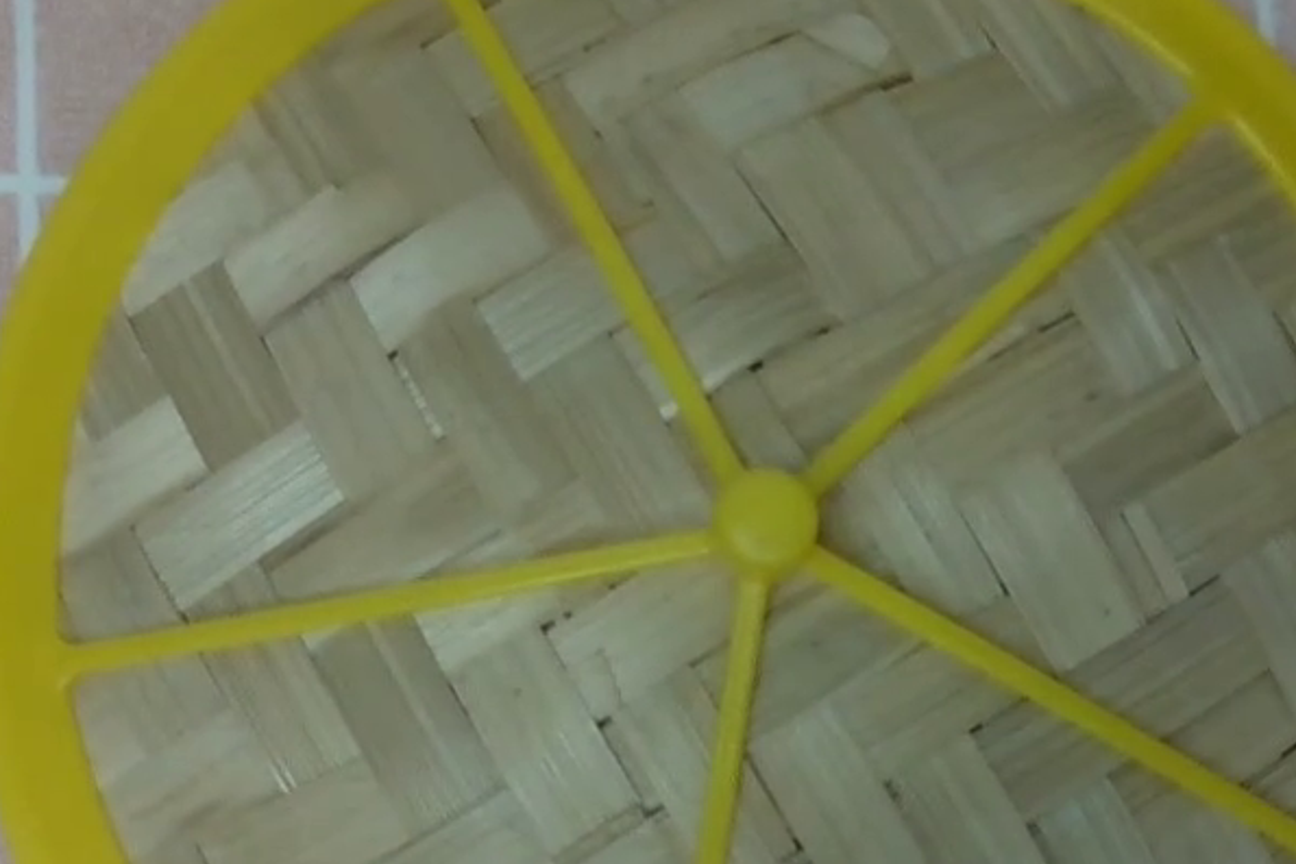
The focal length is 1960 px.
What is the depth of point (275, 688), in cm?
27.3
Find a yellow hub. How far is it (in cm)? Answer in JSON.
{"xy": [765, 514], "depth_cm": 26.6}
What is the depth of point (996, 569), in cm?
27.6
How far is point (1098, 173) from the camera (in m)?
0.288
